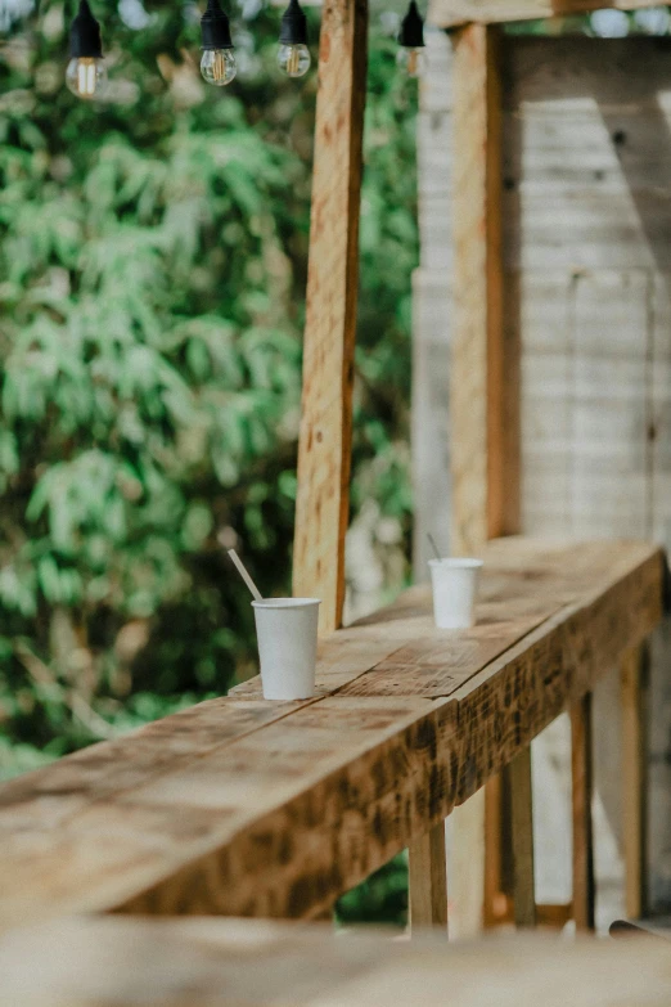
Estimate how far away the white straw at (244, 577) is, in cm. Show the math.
Endpoints: (229, 548), (260, 601)
Actual span ≈ 8.2 cm
Span in the image = √((260 − 229)² + (601 − 548)²) = 61 px
Focal length ≈ 2300 px
Distance = focal length × actual span / span in the image = 2300 × 8.2 / 61 = 309.2 cm
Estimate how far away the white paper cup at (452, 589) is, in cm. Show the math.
Endpoints: (455, 557), (455, 630)
Actual span ≈ 12.8 cm
Span in the image = 630 − 557 = 73 px
Distance = focal length × actual span / span in the image = 2300 × 12.8 / 73 = 403.3 cm
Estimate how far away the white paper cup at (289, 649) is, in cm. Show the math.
Endpoints: (285, 597), (285, 701)
Actual span ≈ 13.7 cm
Span in the image = 701 − 597 = 104 px
Distance = focal length × actual span / span in the image = 2300 × 13.7 / 104 = 303.0 cm
